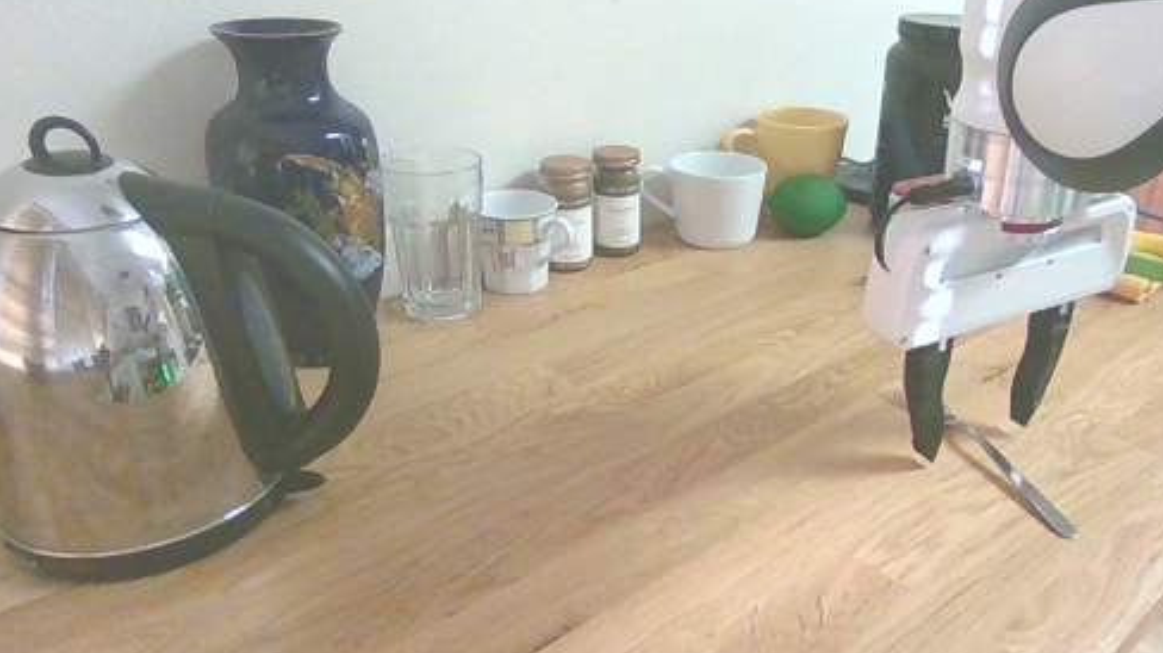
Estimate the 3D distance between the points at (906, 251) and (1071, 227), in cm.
13.4
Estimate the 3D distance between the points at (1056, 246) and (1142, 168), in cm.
19.5
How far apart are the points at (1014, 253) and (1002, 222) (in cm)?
2.9
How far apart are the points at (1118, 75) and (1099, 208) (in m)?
0.210
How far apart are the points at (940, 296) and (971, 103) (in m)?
0.112
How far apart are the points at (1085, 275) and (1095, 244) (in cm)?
2.1
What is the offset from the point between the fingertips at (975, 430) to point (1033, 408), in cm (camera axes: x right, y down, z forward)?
4.1, -1.4, 0.5
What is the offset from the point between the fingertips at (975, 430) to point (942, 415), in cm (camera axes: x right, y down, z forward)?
-3.3, -1.5, -4.2
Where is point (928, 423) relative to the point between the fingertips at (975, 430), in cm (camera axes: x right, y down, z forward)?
-4.2, -1.0, -3.9
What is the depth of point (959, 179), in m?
0.543
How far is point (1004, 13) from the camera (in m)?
0.498
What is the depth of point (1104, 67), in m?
0.383
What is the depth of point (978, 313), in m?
0.573
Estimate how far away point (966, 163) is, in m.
0.543
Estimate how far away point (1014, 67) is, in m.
0.415
